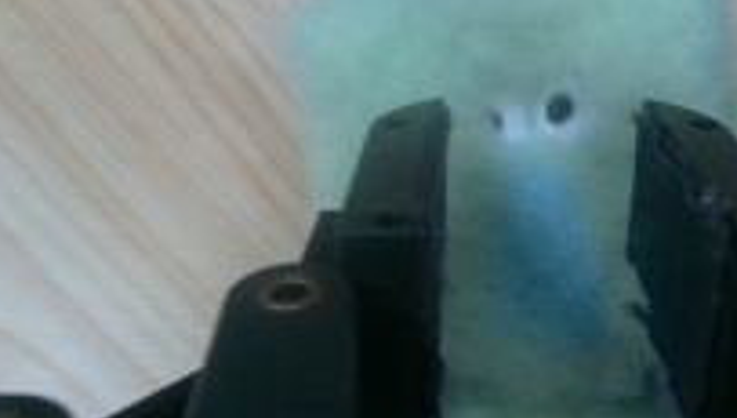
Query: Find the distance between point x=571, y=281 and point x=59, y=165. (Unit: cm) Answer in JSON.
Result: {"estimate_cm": 9.2}
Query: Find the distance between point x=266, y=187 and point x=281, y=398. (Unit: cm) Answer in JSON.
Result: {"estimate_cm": 8.1}
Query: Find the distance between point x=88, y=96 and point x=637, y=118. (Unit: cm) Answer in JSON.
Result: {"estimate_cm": 9.9}
